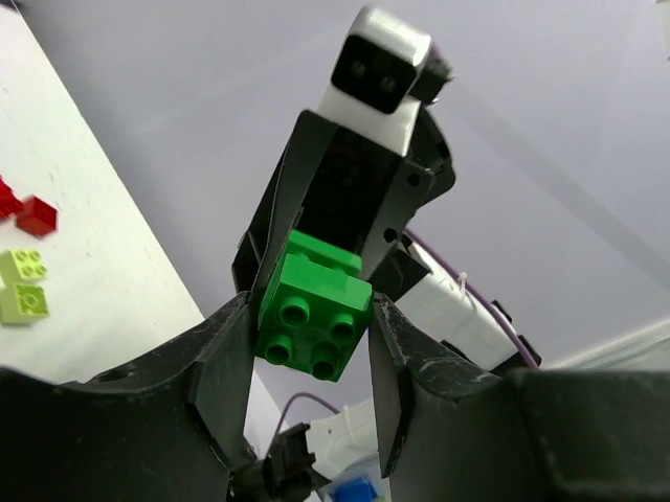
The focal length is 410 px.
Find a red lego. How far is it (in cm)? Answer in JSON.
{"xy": [38, 219], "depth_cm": 43.3}
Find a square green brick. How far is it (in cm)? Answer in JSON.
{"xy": [22, 266], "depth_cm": 39.2}
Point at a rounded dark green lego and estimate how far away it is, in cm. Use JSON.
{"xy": [280, 345], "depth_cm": 13.0}
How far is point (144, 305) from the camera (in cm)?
59.6
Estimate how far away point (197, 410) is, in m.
0.08
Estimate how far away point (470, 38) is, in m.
0.67
